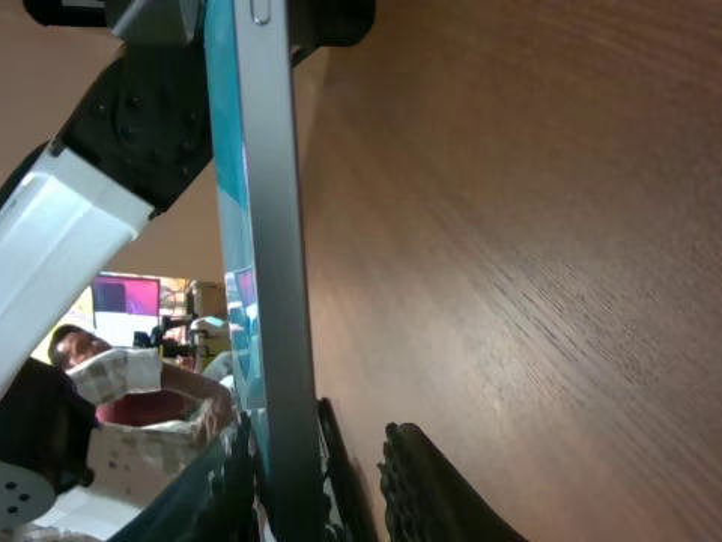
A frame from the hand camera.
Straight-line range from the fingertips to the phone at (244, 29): 7.4 centimetres.
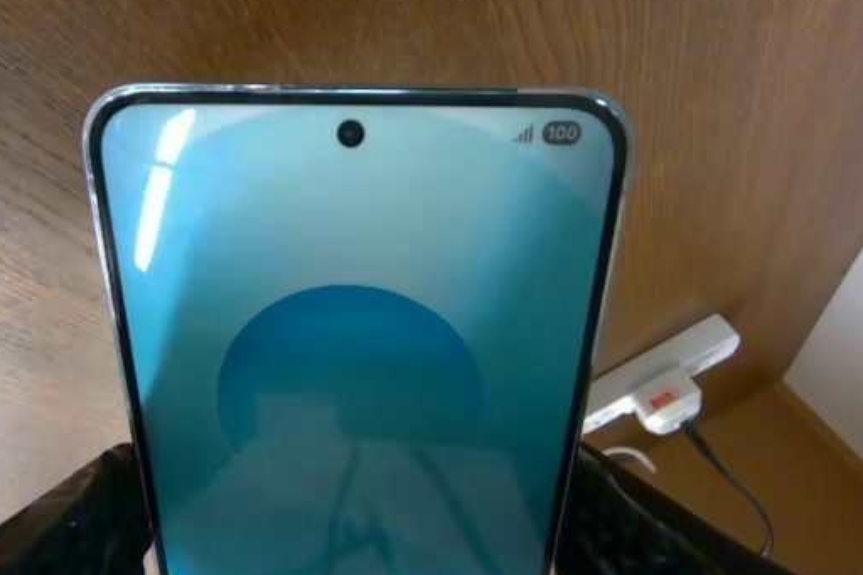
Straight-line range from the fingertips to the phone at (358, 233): 4.6 centimetres.
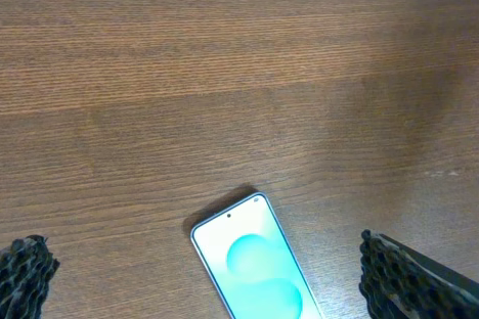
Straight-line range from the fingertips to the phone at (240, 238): 18.5 centimetres.
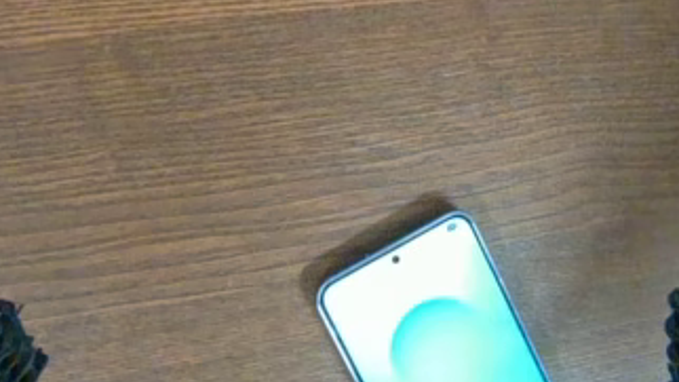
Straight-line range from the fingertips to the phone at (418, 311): 18.5 centimetres.
